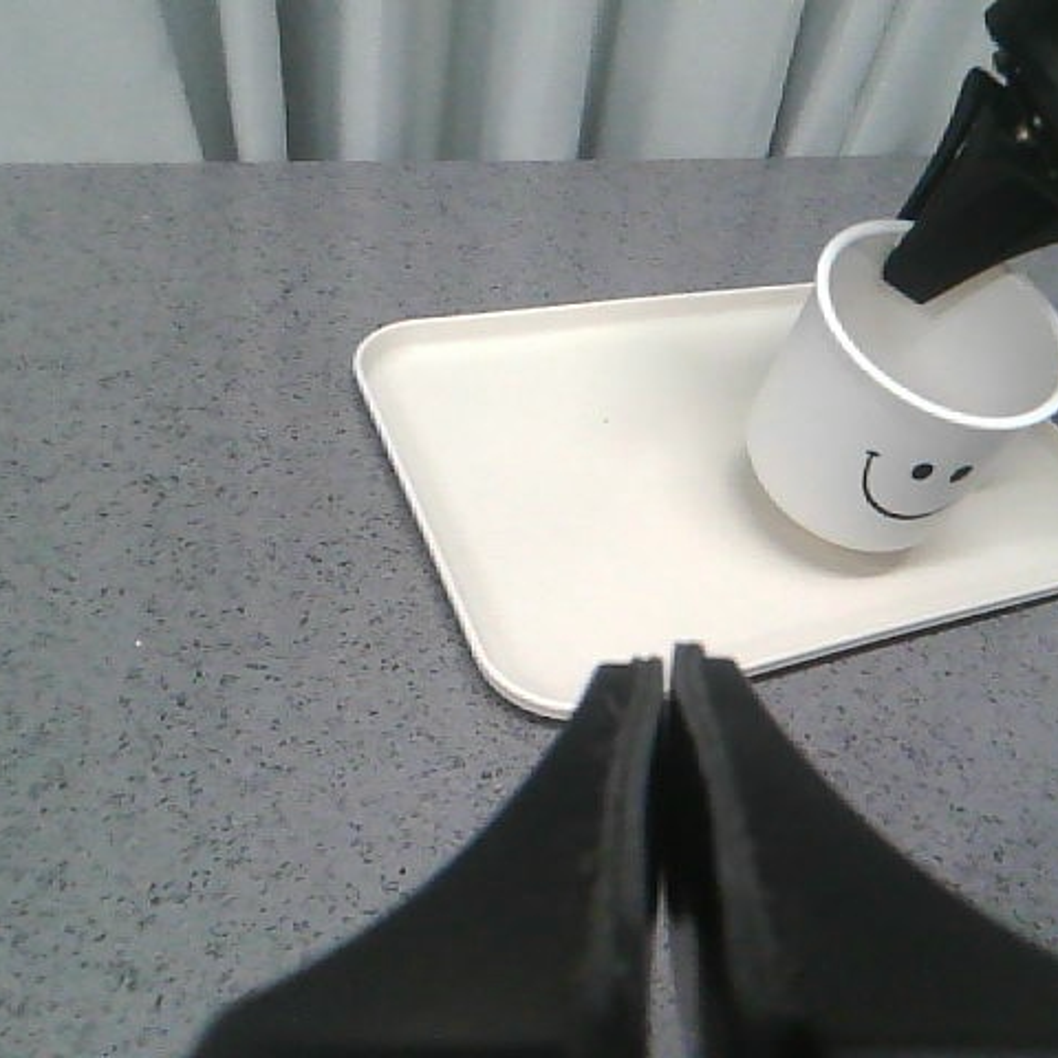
Query: To grasp the white mug at pixel (891, 397), what opening width is needed?
Result: 8.0 centimetres
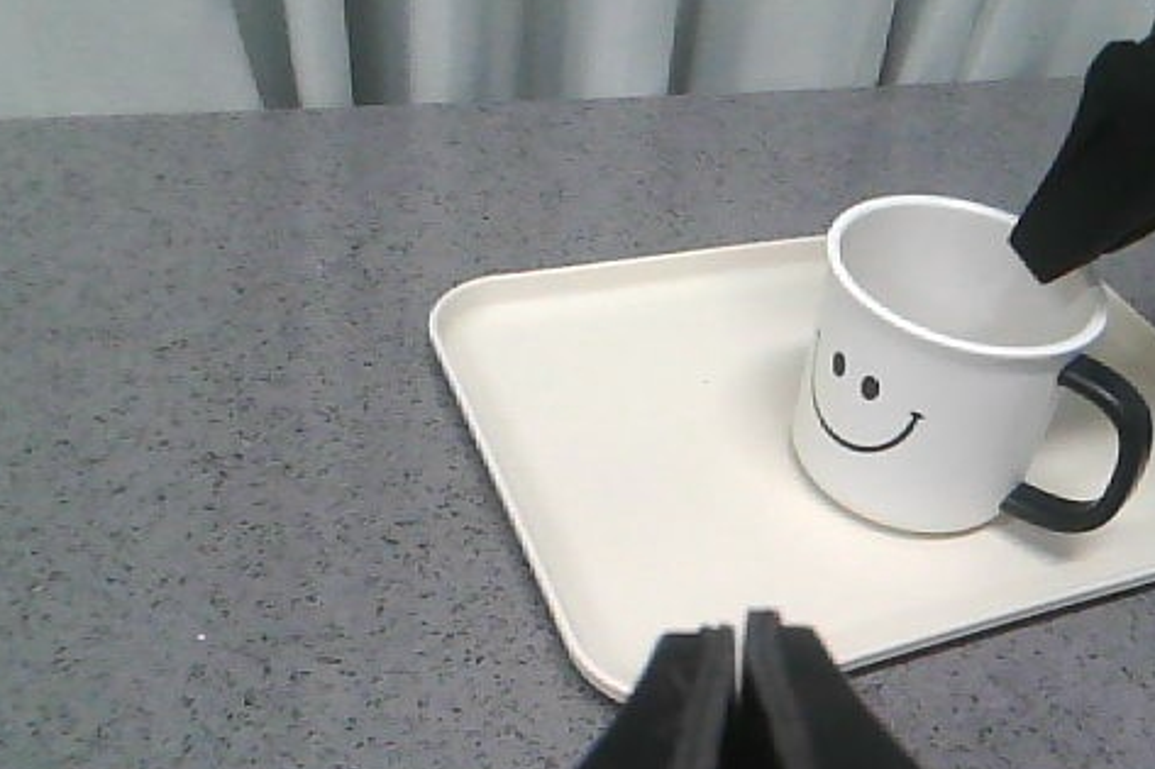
Query: To grasp the mug at pixel (943, 355), what opening width is needed?
Result: 10.6 centimetres
